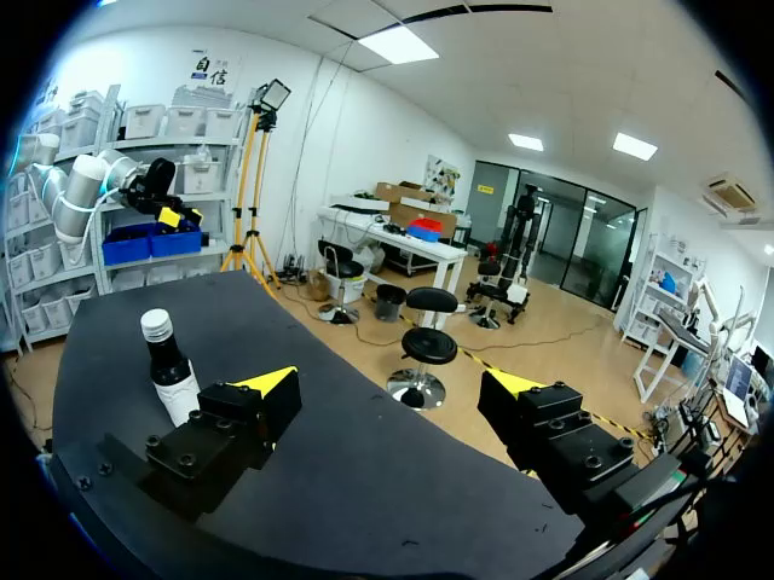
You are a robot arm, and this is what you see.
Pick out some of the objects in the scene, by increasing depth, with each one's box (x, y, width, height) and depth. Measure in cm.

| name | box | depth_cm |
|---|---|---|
| white storage bin | [204, 108, 34, 31] | 116.4 |
| white storage bin | [183, 162, 38, 33] | 117.4 |
| yellow tripod | [220, 111, 61, 187] | 141.2 |
| white metal shelf | [104, 238, 125, 33] | 152.9 |
| black trash can | [375, 284, 31, 39] | 213.5 |
| white table | [317, 207, 150, 123] | 260.3 |

